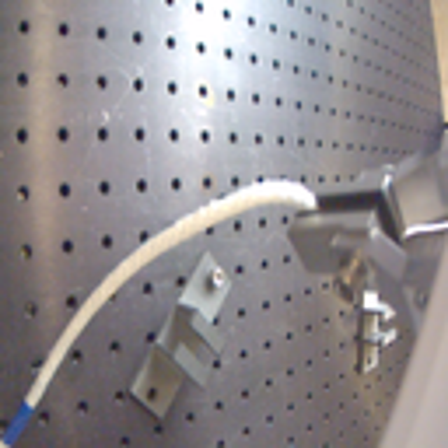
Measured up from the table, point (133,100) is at 0.0 inches.
